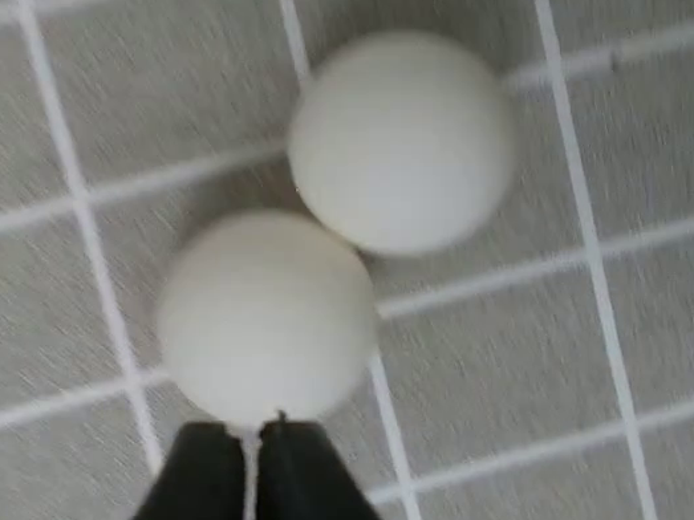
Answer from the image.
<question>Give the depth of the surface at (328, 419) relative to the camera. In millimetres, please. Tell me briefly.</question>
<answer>The surface at (328, 419) appears at a camera distance of 242mm.</answer>
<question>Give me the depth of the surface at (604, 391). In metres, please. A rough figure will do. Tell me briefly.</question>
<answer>From where the picture was taken, the surface at (604, 391) is about 0.25m away.</answer>
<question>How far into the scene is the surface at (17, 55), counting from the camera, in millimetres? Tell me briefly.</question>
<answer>The depth of the surface at (17, 55) is 215mm.</answer>
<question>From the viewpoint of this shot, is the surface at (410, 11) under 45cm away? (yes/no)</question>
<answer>yes</answer>
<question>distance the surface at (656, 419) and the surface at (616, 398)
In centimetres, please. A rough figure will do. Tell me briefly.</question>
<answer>The vector from the surface at (656, 419) to the surface at (616, 398) has a length of 1cm.</answer>
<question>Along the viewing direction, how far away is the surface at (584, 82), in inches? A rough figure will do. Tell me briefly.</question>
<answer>The distance from the camera to the surface at (584, 82) is 9in.</answer>
